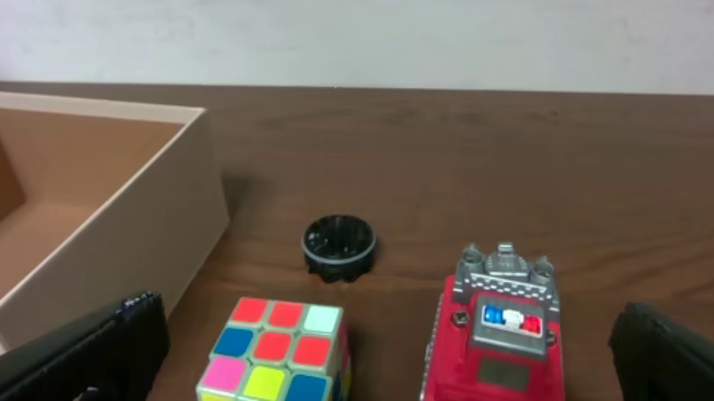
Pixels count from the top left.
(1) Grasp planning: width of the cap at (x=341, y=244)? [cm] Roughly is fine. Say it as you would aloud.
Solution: five centimetres
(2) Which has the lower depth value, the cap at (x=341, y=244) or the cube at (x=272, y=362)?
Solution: the cube
